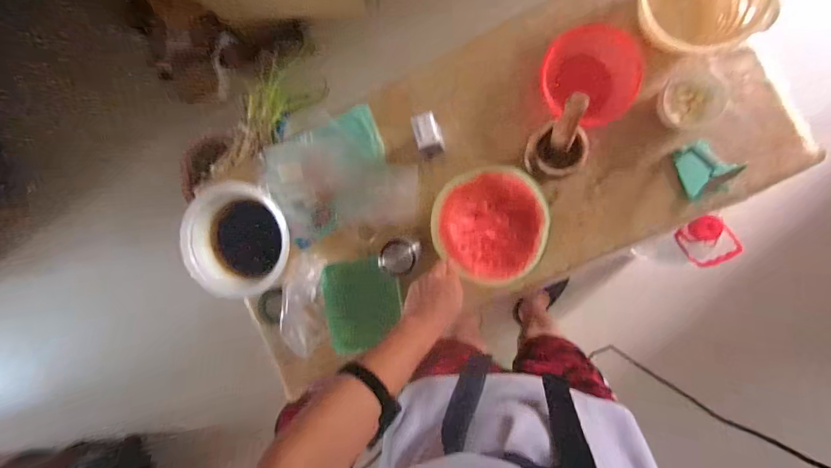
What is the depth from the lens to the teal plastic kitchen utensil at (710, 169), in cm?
71.1
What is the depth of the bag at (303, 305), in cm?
79.0
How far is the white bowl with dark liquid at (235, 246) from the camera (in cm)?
85.7
